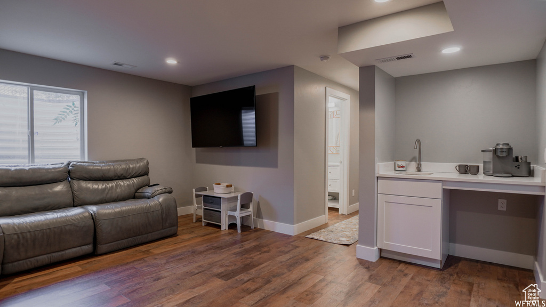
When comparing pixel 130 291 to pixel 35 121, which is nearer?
pixel 130 291

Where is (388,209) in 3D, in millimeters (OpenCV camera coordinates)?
(1173, 572, 3010)

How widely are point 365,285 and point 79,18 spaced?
330 cm

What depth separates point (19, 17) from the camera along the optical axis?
2.48 metres

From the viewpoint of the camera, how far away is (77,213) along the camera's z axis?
3.09 metres

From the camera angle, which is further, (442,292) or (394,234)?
(394,234)

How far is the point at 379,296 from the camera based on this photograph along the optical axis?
7.50 ft

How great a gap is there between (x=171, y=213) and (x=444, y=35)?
11.5 ft

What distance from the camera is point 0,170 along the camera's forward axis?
3.07 meters

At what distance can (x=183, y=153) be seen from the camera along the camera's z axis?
5.20m

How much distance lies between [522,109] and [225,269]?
328 centimetres

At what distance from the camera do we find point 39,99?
3.76 metres

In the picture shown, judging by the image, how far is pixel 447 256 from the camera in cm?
315

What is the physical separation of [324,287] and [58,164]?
10.8ft

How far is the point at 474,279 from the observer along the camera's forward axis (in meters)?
2.58

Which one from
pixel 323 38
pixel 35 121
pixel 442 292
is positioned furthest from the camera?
pixel 35 121

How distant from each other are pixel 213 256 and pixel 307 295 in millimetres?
1232

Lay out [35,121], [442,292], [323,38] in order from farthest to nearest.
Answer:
[35,121]
[323,38]
[442,292]

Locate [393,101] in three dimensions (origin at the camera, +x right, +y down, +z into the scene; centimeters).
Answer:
(144, -62, 354)

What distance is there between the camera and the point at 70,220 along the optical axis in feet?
9.81

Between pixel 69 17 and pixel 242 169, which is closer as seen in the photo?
pixel 69 17

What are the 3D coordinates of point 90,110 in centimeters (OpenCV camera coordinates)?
(-248, -58, 403)

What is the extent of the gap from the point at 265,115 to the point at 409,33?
2.29 m
